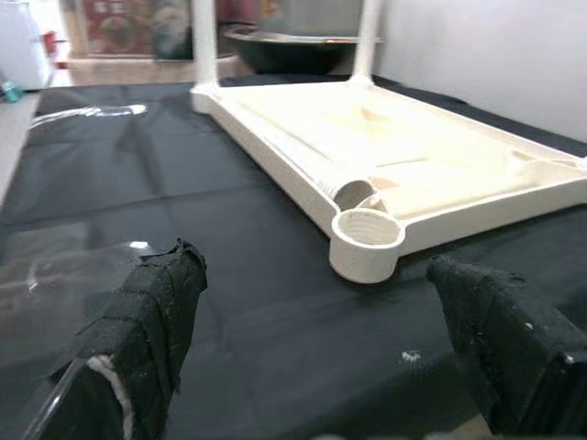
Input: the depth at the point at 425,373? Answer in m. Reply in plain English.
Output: The depth is 0.232 meters.
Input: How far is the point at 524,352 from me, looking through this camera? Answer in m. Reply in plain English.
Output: It's 0.067 meters away.
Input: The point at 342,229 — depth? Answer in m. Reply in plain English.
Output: It's roughly 0.310 meters from the lens.
